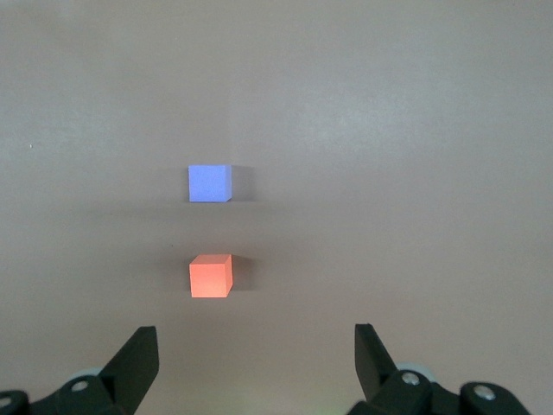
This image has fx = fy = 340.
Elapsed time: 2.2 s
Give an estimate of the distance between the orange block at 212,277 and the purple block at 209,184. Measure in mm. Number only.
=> 159
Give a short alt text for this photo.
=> Two coloured cubes before a robot gripper
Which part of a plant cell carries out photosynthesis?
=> The chloroplast
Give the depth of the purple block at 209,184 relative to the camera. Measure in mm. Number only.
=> 547
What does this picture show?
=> A blue cube and an orange-red cube rest on a plain grey surface, with two dark gripper fingers at the bottom corners.
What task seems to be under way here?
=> Picking up or stacking blocks
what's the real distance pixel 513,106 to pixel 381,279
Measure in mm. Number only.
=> 375
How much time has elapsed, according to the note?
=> The elapsed time is 2.2 seconds.
